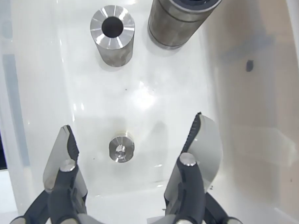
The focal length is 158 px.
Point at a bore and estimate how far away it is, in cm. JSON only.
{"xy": [112, 26], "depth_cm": 13.5}
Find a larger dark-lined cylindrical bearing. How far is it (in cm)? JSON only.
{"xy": [184, 5], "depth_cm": 11.0}
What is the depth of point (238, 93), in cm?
14.8
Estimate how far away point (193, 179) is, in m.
0.078
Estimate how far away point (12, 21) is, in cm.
10.9
